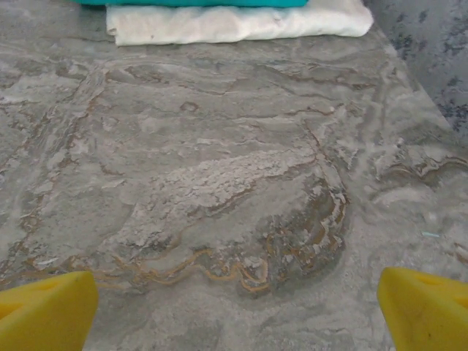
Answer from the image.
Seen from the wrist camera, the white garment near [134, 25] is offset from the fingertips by 89 mm left.
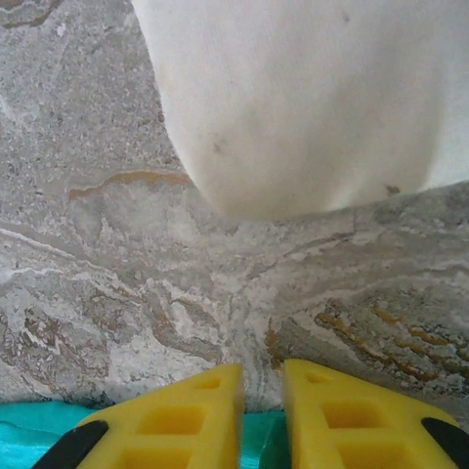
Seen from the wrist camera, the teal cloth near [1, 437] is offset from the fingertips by 114 mm left.
